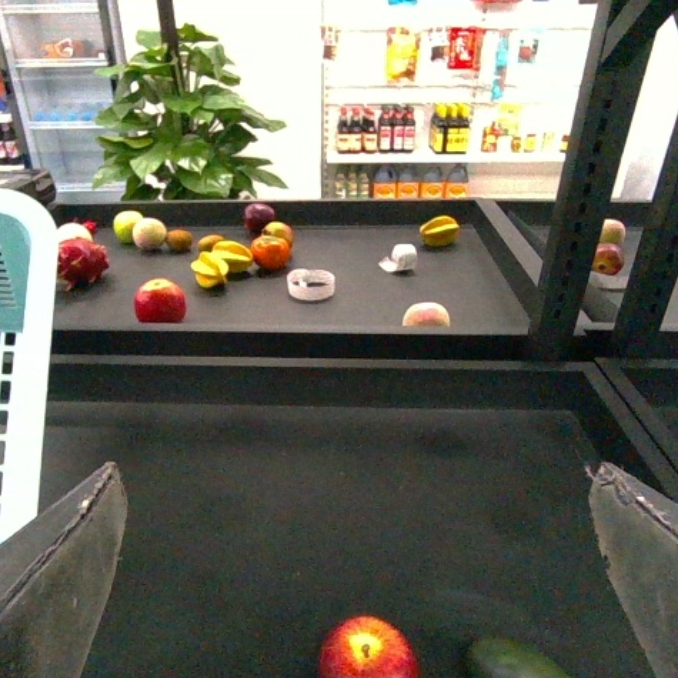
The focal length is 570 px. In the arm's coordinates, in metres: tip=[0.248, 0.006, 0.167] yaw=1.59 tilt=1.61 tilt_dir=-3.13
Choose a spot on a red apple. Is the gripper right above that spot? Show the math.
Red apple: pixel (366, 653)
Spot straight below the gripper: below the image
Offset right in the image ≈ 0.035 m
Offset up in the image ≈ 0.205 m
Image right, in the arm's axes = (cos(yaw), sin(yaw)) = (cos(1.59), sin(1.59)) = (-0.019, 1.000)
Image up, in the arm's axes = (-sin(yaw), cos(yaw)) = (-1.000, -0.019)
Move = offset right × image right + offset up × image up = 0.035 × (-0.019, 1.000) + 0.205 × (-1.000, -0.019) = (-0.206, 0.031) m
Target = tip + move = (0.248, 0.006) + (-0.206, 0.031) = (0.042, 0.037) m
Length of the move = √((-0.206)² + 0.031²) = 0.208 m
Lined up (within 0.02 m)? 0.208 ≥ 0.02, so no
